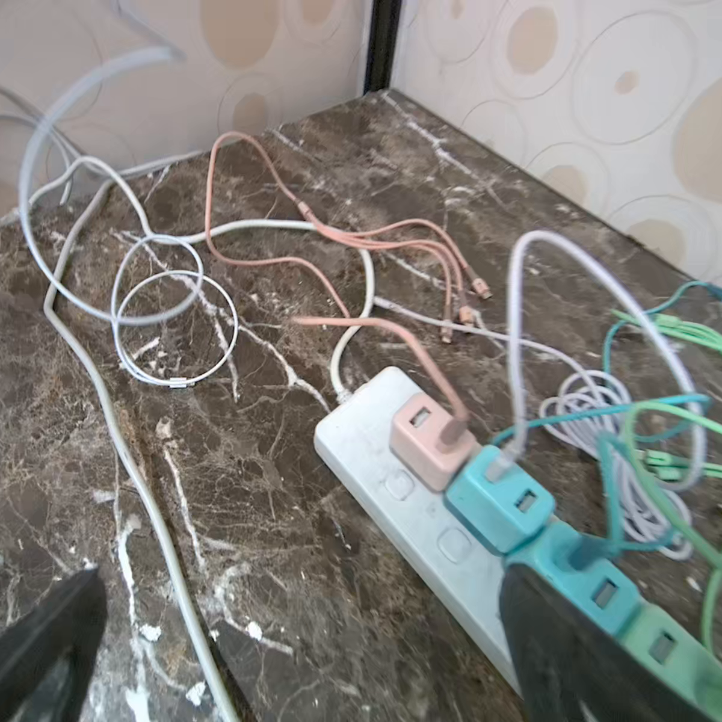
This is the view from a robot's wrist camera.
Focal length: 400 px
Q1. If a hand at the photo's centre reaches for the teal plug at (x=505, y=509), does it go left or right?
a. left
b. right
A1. b

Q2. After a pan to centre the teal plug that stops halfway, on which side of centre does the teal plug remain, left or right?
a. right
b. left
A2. a

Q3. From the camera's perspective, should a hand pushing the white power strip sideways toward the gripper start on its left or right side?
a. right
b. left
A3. a

